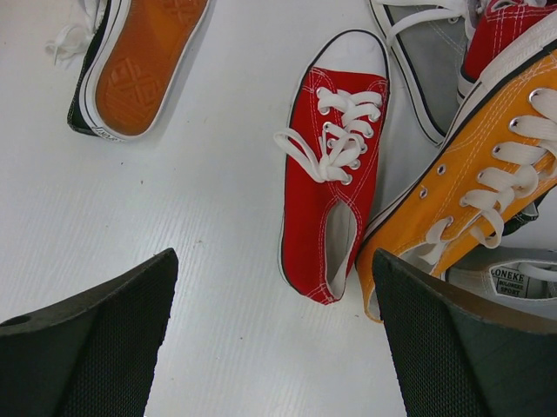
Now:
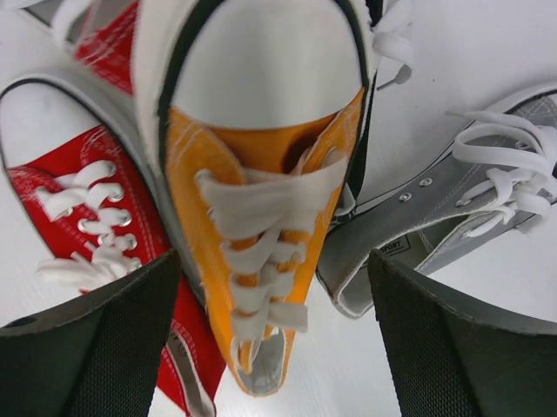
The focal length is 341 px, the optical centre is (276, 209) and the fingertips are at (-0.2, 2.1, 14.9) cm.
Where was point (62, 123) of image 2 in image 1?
[371, 63]
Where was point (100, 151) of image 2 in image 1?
[380, 90]
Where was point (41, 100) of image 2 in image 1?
[370, 46]
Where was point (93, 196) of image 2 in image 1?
[356, 110]
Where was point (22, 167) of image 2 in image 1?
[324, 70]
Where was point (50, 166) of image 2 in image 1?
[340, 80]
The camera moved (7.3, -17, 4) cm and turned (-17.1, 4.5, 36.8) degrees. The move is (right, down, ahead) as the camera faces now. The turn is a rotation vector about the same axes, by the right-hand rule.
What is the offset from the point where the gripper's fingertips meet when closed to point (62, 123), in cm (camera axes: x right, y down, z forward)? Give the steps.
In image 1: (371, 63)
Lens distortion: small
Without the rotation = (371, 63) rotated by (17.1, -4.5, -36.8) degrees = (198, -99)
Parallax in y = -99 - 123 = -222 px
Pixels from centre = -99 - 209 = -308 px
Depth = (focal length * move down - pixels from centre * move ahead) / parallax = (341 * (-17) - (-308) * 4) / (-222) = (-5797 - (-1232)) / (-222) = -4565 / (-222) = 20.6 cm
Right of the camera ≈ -13.1 cm
Down from the camera ≈ -5.3 cm
Offset = (right, down, depth) - fingertips = (-13.1, -5.3, 20.6) - (-0.2, 2.1, 14.9) = (-12.9, -7.4, 5.7) cm
Between the fingers? no
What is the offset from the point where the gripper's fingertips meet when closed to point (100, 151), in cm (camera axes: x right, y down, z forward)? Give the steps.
In image 1: (380, 90)
Lens distortion: small
Without the rotation = (380, 90) rotated by (17.1, -4.5, -36.8) degrees = (227, -73)
Parallax in y = -73 - 151 = -224 px
Pixels from centre = -73 - 209 = -282 px
Depth = (focal length * move down - pixels from centre * move ahead) / parallax = (341 * (-17) - (-282) * 4) / (-224) = (-5797 - (-1128)) / (-224) = -4669 / (-224) = 20.8 cm
Right of the camera ≈ -10.9 cm
Down from the camera ≈ -3.6 cm
Offset = (right, down, depth) - fingertips = (-10.9, -3.6, 20.8) - (-0.2, 2.1, 14.9) = (-10.7, -5.7, 5.9) cm
Between the fingers? no
